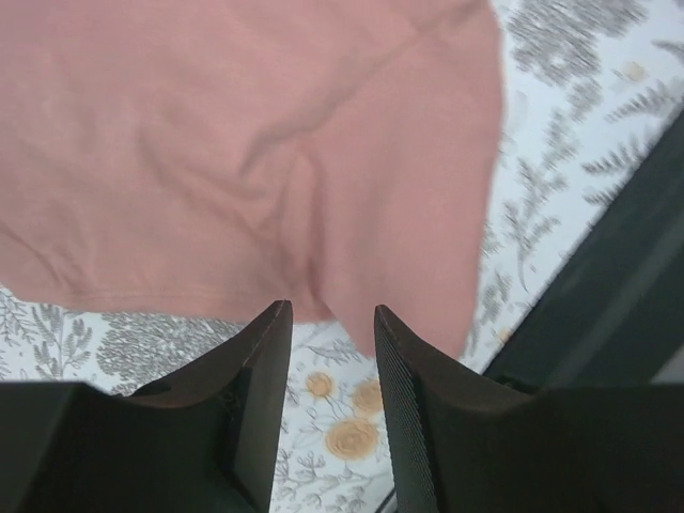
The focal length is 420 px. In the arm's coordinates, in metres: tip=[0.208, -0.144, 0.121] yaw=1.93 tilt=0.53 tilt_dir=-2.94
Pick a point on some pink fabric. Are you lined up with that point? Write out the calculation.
Pink fabric: at (212, 157)
Going straight down, the gripper lands at: (315, 228)
Offset right in the image ≈ -0.057 m
Offset up in the image ≈ 0.042 m
Image right, in the arm's axes = (cos(yaw), sin(yaw)) = (cos(1.93), sin(1.93)) = (-0.352, 0.936)
Image up, in the arm's axes = (-sin(yaw), cos(yaw)) = (-0.936, -0.352)
Move = offset right · image right + offset up · image up = -0.057 · (-0.352, 0.936) + 0.042 · (-0.936, -0.352) = (-0.019, -0.068) m
Target = tip + move = (0.208, -0.144) + (-0.019, -0.068) = (0.189, -0.212) m
Distance to move = √((-0.019)² + (-0.068)²) = 0.071 m
Lined up (within 0.02 m)? 0.071 ≥ 0.02, so no
